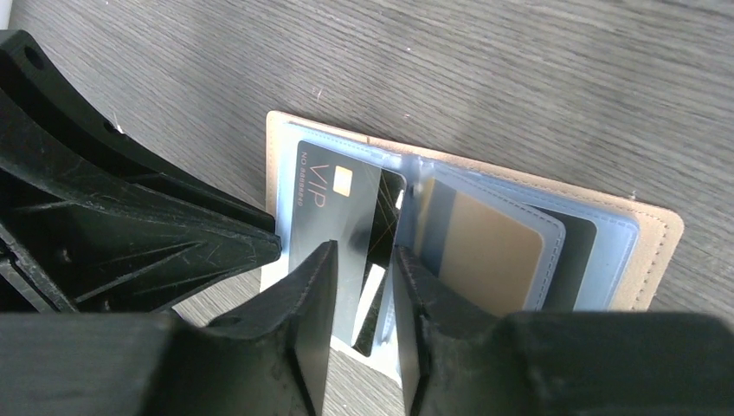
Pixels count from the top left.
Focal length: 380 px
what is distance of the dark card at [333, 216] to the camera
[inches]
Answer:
6.3 in
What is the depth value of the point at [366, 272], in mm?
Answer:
157 mm
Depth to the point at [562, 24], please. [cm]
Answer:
10.9 cm
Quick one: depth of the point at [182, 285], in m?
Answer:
0.164 m
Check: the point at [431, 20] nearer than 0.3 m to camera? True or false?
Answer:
True
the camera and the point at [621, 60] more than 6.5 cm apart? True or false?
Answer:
True
